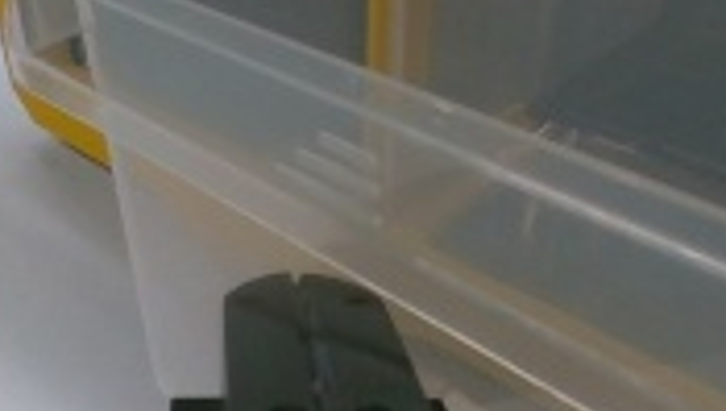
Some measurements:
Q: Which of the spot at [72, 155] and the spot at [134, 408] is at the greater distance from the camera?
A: The spot at [72, 155].
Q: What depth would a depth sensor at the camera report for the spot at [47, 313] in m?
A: 0.214 meters.
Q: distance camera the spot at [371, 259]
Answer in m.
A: 0.090 meters.
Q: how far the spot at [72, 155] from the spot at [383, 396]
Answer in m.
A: 0.217 meters.
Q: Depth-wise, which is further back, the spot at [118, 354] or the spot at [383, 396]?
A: The spot at [118, 354].
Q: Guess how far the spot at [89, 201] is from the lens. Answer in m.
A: 0.255 meters.
